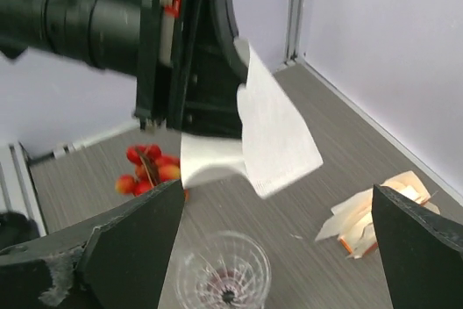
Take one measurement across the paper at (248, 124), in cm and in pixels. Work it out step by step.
True size ~ 8.7 cm
Edges: (181, 172), (287, 97)
Size in the image = sqrt((287 - 181)**2 + (172 - 97)**2) = 130 px
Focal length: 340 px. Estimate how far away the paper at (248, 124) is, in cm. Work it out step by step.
Depth = focal length * true size / size in the image = 340 * 8.7 / 130 = 22.8 cm
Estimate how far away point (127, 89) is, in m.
0.808
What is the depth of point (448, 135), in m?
0.704
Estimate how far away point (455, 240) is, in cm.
8.5
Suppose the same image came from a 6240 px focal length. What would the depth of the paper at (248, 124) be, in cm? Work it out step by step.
Depth = focal length * true size / size in the image = 6240 * 8.7 / 130 = 417.6 cm
